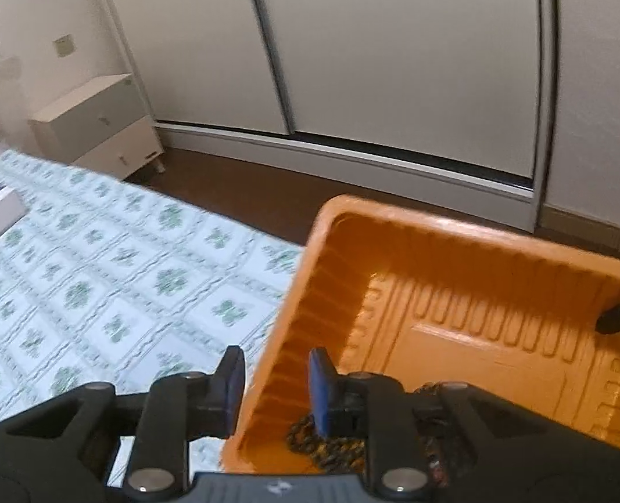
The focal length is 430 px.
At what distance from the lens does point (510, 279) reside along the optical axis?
25.3 cm

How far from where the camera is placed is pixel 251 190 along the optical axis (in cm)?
159.1

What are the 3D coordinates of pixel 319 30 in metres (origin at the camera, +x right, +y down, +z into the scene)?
(0.037, -0.672, 1.196)

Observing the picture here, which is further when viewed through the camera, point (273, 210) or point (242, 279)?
point (273, 210)

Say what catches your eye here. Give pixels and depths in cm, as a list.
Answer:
- tray [493,289]: 27.2 cm

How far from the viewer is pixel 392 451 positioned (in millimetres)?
69

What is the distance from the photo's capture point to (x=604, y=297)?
0.716 feet

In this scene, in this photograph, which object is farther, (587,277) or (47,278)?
(47,278)

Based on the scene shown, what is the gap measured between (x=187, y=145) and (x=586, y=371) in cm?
192.7

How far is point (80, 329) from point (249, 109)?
1.30 metres

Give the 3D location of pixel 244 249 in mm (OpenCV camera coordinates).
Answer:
(-78, -3, 514)

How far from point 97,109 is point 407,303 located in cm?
159.9

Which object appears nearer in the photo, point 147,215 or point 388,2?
point 147,215

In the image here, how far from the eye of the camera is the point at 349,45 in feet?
3.86

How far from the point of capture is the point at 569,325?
0.831ft

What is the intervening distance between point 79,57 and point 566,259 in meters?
2.07

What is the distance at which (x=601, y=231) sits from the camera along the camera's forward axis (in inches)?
41.57

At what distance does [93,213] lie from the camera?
0.65m
